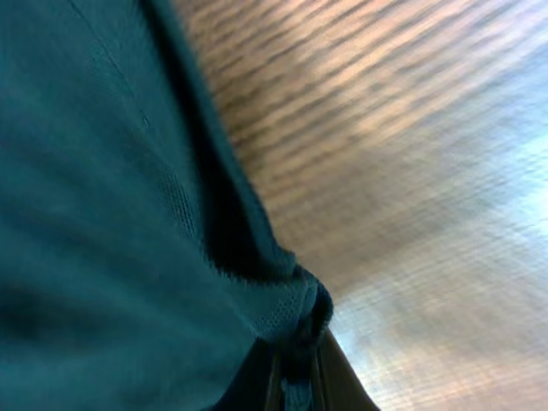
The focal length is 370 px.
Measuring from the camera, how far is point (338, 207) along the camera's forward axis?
9.6 cm

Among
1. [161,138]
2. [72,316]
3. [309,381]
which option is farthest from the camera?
[72,316]

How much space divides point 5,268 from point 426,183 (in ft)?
0.381

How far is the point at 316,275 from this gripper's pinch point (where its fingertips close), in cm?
1.8

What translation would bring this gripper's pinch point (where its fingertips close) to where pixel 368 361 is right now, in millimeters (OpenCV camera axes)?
(22, 13, 17)

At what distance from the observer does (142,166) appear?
8.9 cm

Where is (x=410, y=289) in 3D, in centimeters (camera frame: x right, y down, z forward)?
(3.8, 2.4, 10.1)

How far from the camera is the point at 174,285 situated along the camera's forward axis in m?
0.099

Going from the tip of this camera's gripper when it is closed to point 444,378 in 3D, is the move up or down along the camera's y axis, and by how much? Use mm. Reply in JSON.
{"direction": "down", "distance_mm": 19}

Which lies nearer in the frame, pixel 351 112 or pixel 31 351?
pixel 351 112

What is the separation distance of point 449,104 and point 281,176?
0.044 metres

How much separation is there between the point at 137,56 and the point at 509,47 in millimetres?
81

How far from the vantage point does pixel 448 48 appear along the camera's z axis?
7.8cm

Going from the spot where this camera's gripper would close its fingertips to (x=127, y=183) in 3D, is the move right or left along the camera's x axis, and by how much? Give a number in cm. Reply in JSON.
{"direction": "left", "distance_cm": 4.2}

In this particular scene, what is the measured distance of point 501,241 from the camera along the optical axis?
0.302 ft

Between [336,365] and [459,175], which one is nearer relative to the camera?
[336,365]

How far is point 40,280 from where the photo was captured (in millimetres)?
107

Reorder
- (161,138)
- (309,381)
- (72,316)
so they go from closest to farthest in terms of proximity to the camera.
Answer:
(309,381) < (161,138) < (72,316)

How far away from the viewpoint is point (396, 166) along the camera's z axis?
9.0 centimetres

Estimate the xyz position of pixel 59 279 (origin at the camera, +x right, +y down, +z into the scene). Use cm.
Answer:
(-5.8, 2.0, 10.6)

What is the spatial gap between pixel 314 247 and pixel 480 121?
0.170ft

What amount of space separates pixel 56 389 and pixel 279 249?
0.293ft

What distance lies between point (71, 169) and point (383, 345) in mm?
98

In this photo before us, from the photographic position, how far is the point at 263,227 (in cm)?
9.1

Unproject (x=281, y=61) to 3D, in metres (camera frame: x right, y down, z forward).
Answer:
(0.002, -0.033, 0.086)

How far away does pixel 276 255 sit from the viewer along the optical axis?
0.093 metres

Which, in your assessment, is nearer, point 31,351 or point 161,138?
point 161,138
